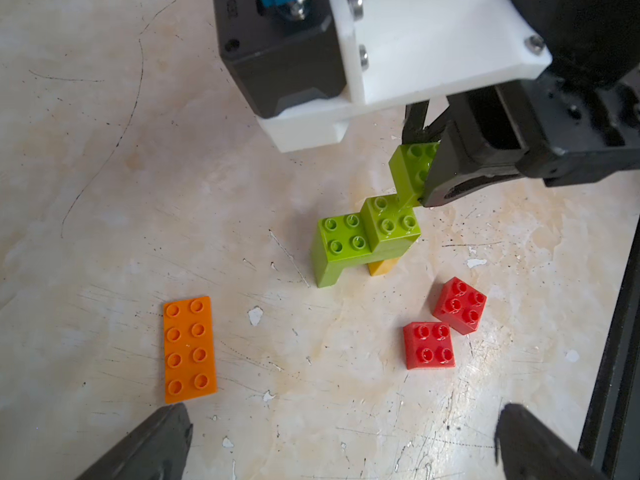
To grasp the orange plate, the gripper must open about 1.3 inches.
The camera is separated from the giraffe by 9.3 inches.
